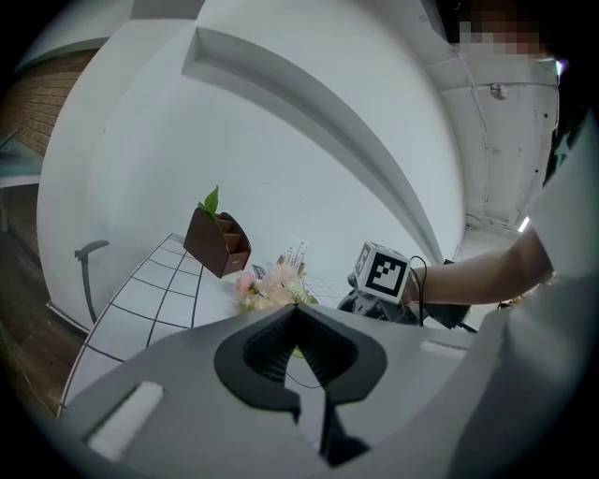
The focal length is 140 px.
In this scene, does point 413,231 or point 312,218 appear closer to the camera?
point 312,218

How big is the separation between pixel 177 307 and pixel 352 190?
2.761 feet

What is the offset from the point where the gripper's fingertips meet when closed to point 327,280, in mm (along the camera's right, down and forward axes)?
(138, 160, 554)

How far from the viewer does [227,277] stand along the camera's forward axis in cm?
31.7

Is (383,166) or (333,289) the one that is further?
(383,166)

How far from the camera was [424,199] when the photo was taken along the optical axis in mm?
861

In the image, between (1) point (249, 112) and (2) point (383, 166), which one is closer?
(1) point (249, 112)

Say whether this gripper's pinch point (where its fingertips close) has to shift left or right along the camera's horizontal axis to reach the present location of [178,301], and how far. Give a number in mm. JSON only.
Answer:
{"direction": "left", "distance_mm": 197}

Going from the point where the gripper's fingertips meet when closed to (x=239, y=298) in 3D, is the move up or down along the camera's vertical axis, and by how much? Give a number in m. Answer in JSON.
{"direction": "down", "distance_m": 0.074}

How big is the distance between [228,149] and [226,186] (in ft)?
0.487

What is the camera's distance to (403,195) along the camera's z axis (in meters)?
0.879

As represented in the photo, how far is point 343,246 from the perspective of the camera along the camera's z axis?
821mm

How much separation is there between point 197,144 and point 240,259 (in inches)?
18.57

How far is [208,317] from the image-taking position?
0.596ft

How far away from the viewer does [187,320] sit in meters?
0.155

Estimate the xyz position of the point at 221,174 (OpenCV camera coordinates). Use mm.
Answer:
(-292, -240, 481)

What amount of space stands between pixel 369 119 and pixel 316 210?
508mm

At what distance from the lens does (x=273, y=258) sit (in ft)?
2.152

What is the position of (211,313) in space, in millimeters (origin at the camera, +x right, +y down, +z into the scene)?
(-139, 126, 193)

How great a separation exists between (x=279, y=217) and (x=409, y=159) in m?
0.873

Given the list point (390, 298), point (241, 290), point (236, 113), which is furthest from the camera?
point (236, 113)

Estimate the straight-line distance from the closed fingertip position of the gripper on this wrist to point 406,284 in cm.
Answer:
18.9

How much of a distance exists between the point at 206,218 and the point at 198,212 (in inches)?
1.30

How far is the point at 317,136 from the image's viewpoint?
0.582 meters

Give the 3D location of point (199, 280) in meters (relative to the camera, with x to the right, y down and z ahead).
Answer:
(-0.201, 0.090, 0.252)

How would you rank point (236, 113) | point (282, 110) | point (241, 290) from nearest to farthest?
point (241, 290) → point (236, 113) → point (282, 110)

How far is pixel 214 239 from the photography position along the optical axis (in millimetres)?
301
